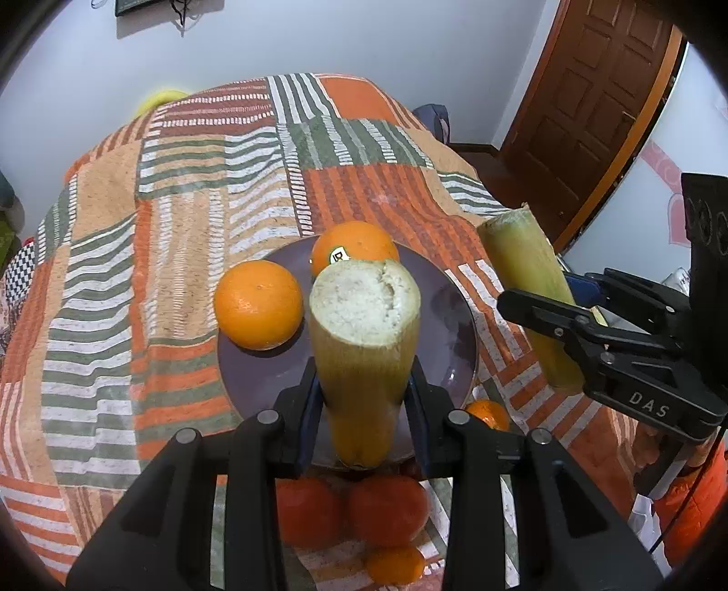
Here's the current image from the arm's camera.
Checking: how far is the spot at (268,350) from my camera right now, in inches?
7.6in

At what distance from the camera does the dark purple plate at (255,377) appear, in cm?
17.7cm

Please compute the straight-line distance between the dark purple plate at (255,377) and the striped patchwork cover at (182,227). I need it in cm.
18.9cm

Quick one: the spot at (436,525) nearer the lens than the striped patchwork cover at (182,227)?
yes

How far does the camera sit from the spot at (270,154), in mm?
306mm

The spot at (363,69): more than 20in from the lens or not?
yes

